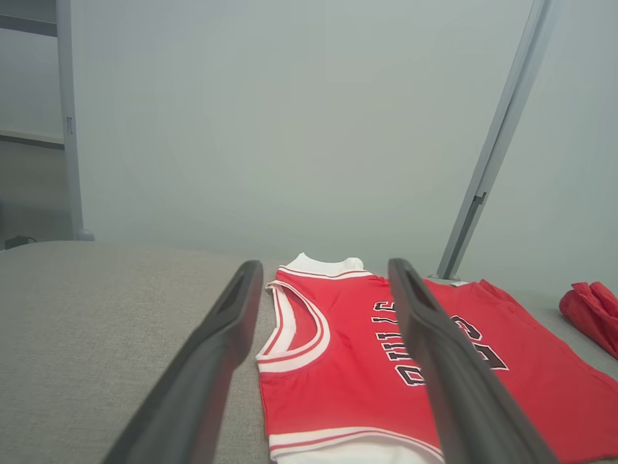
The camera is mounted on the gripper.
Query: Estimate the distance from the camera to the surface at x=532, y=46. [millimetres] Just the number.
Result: 699
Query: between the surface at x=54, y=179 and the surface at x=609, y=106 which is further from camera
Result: surface at x=54, y=179
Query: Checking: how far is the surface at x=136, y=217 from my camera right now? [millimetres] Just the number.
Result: 788
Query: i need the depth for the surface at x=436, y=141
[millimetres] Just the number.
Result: 769
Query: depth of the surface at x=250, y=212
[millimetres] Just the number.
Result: 802
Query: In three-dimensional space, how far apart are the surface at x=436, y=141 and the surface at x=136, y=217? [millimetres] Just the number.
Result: 753
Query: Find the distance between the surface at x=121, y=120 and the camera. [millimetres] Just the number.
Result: 707
